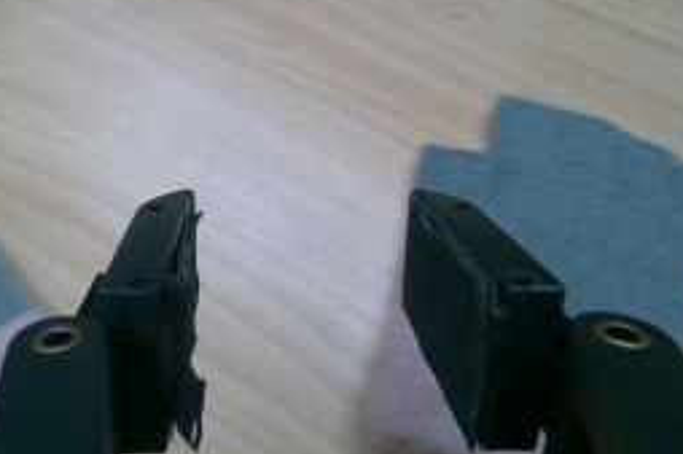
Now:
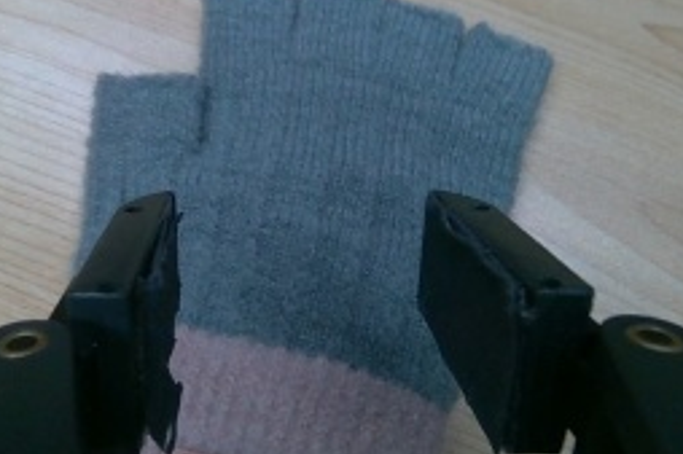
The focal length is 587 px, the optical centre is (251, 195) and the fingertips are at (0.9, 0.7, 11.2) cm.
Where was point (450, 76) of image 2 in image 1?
[667, 190]
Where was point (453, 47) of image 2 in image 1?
[670, 172]
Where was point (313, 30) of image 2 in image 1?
[572, 143]
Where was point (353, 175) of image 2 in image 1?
[601, 237]
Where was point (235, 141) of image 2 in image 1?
[517, 201]
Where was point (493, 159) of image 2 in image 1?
out of view
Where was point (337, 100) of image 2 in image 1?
[587, 190]
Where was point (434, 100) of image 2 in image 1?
[655, 203]
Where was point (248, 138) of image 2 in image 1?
[526, 201]
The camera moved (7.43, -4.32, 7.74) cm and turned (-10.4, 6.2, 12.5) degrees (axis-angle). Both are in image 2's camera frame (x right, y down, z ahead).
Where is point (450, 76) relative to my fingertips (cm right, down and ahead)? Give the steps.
Same point in image 1: (667, 190)
Lens distortion: small
Without the rotation = (667, 190) rotated by (10.4, -6.2, -12.5) degrees = (568, 6)
Parallax in x = 568 - 450 = 118 px
Pixels from centre = 568 - 251 = 317 px
Depth = (focal length · move right - pixels from centre · move ahead) / parallax = (587 · 7.43 - 317 · 7.74) / 118 = (4361.41 - 2453.58) / 118 = 1907.83 / 118 = 16.2 cm
Right of the camera = (x - centre x) · depth / focal length = (450 - 251) · 16.2 / 587 = 5.5 cm
Down from the camera = (y - centre y) · depth / focal length = (76 - 195) · 16.2 / 587 = -3.3 cm
Offset = (right, down, depth) - fingertips = (5.5, -3.3, 16.2) - (0.9, 0.7, 11.2) = (4.6, -4.0, 5.0) cm
Between the fingers? no
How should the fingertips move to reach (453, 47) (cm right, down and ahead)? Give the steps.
Same point in image 1: (670, 172)
Lens distortion: small
Without the rotation = (670, 172) rotated by (10.4, -6.2, -12.5) degrees = (569, -12)
Parallax in x = 569 - 453 = 116 px
Pixels from centre = 569 - 251 = 318 px
Depth = (focal length · move right - pixels from centre · move ahead) / parallax = (587 · 7.43 - 318 · 7.74) / 116 = (4361.41 - 2461.32) / 116 = 1900.09 / 116 = 16.4 cm
Right of the camera = (x - centre x) · depth / focal length = (453 - 251) · 16.4 / 587 = 5.6 cm
Down from the camera = (y - centre y) · depth / focal length = (47 - 195) · 16.4 / 587 = -4.1 cm
Offset = (right, down, depth) - fingertips = (5.6, -4.1, 16.4) - (0.9, 0.7, 11.2) = (4.7, -4.8, 5.2) cm
Between the fingers? no
